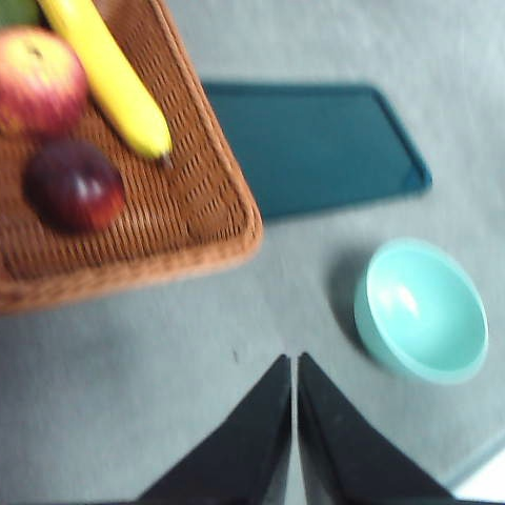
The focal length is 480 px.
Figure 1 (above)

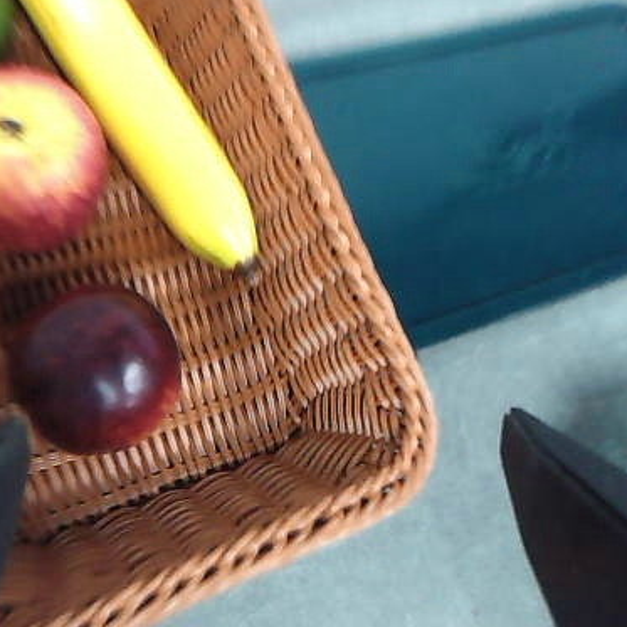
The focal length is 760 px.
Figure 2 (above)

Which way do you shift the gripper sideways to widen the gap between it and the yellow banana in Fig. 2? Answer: Right
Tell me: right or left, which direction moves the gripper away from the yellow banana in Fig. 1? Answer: Right
